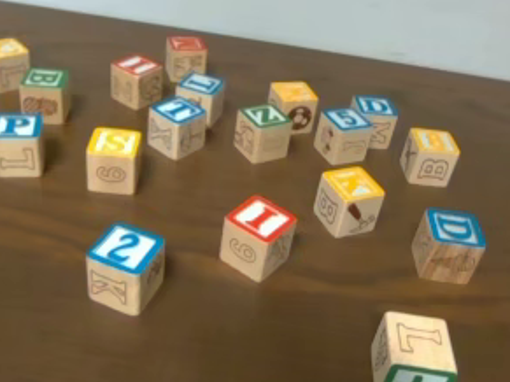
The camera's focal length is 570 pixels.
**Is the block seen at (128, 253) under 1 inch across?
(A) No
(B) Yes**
A

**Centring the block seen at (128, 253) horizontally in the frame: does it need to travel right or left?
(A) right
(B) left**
A

